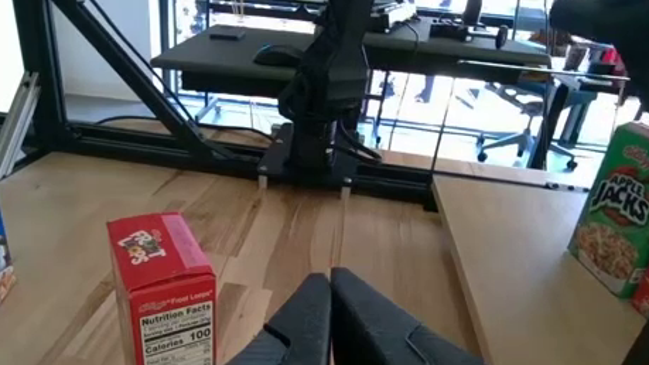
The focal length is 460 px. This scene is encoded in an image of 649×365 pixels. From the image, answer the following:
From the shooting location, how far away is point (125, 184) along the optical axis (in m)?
0.551

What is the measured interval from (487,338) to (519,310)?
4.8cm

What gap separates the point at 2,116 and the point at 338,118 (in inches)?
19.62

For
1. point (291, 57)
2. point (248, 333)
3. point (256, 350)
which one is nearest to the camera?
point (256, 350)

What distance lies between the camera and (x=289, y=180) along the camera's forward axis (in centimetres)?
58.2

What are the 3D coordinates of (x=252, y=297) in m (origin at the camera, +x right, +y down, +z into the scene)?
(-0.063, 0.100, 0.388)

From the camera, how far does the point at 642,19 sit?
305 mm

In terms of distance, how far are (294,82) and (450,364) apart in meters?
0.520

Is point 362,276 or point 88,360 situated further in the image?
point 362,276

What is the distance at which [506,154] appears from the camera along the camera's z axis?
3.326 metres

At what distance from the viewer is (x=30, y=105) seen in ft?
1.867

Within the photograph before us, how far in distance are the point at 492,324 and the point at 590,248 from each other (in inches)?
5.79

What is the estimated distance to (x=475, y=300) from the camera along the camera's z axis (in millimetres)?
353

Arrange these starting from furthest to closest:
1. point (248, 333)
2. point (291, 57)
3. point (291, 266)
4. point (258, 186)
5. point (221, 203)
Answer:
1. point (291, 57)
2. point (258, 186)
3. point (221, 203)
4. point (291, 266)
5. point (248, 333)

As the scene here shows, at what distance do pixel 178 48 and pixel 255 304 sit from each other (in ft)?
2.624

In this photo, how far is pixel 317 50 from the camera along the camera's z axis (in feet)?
1.765

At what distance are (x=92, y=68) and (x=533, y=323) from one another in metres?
3.474

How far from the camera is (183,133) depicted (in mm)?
589

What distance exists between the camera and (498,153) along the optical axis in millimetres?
3348

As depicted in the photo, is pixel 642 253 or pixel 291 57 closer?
pixel 642 253

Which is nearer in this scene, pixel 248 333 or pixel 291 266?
pixel 248 333

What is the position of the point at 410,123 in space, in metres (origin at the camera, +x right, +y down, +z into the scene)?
(0.620, -0.424, 3.432)

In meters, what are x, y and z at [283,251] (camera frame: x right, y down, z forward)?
(-0.042, 0.069, 0.459)
